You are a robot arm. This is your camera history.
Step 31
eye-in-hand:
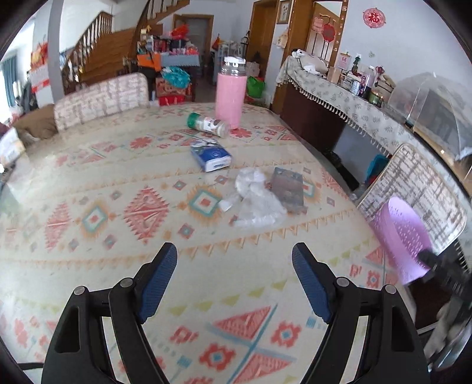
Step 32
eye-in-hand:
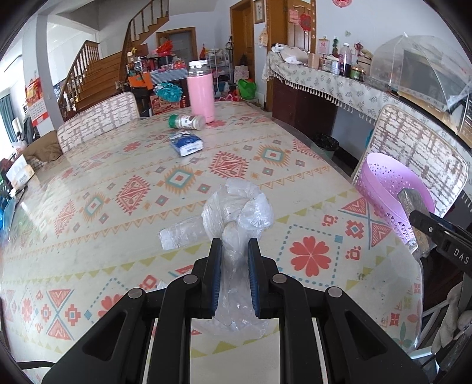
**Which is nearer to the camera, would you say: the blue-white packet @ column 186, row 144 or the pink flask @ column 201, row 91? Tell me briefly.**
The blue-white packet, by the look of it.

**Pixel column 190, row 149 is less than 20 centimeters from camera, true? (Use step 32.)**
no

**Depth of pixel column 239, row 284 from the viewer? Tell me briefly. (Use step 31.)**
19.4 centimeters.

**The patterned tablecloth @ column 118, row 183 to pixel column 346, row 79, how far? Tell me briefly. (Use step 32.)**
Best guess: 119.3 centimeters.

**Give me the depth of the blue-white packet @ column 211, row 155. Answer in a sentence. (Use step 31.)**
That's 31.4 centimeters.

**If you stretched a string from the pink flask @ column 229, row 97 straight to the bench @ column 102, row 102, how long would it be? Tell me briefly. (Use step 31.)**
Looks like 50.3 centimeters.

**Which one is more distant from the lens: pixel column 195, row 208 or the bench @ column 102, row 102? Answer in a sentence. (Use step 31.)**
The bench @ column 102, row 102 is further.

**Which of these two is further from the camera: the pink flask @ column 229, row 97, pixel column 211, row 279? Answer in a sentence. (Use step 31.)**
It would be the pink flask @ column 229, row 97.

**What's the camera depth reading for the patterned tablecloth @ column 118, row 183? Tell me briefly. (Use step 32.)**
About 31.6 centimeters from the camera.

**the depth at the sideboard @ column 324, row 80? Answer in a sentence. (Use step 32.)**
I'd estimate 90.9 centimeters.

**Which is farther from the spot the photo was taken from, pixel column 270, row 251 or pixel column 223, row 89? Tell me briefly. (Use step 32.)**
pixel column 223, row 89

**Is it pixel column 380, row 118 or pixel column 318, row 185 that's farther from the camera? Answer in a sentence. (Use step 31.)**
Pixel column 380, row 118 sits farther back.

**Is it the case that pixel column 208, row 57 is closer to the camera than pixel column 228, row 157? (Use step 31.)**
no

